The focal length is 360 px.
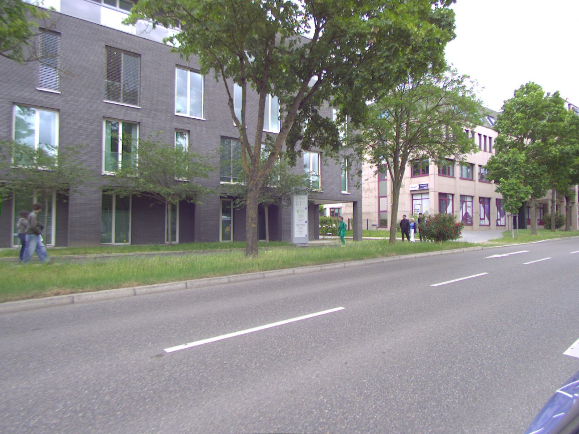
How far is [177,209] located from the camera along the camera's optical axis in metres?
20.8

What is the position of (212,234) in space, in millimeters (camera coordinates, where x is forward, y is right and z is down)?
(20328, -4404, 942)

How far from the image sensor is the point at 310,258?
34.9 feet

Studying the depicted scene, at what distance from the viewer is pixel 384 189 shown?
38558mm

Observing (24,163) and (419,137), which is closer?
(24,163)

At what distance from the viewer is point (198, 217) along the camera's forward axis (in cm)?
1990

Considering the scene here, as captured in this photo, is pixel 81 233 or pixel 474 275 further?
pixel 81 233

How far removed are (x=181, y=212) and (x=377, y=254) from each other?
41.9 ft

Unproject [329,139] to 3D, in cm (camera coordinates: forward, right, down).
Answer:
(1433, 161, -299)

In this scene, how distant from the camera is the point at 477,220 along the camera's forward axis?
37889 millimetres

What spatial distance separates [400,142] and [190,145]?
31.6 feet

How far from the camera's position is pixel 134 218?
1918 centimetres

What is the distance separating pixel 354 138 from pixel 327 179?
8.38 m

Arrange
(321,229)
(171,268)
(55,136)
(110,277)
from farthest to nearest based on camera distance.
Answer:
(321,229) > (55,136) > (171,268) > (110,277)

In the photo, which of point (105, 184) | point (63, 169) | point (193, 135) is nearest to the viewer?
point (63, 169)

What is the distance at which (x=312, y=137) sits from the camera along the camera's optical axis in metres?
14.7

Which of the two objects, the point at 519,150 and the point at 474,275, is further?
the point at 519,150

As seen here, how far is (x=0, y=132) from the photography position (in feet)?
48.5

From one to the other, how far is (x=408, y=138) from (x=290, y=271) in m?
9.47

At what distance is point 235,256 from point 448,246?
9.42 metres

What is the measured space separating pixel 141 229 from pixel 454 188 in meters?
29.1

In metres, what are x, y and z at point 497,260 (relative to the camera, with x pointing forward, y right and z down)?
(12.39, 7.02, 1.41)

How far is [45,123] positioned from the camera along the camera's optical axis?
1962cm
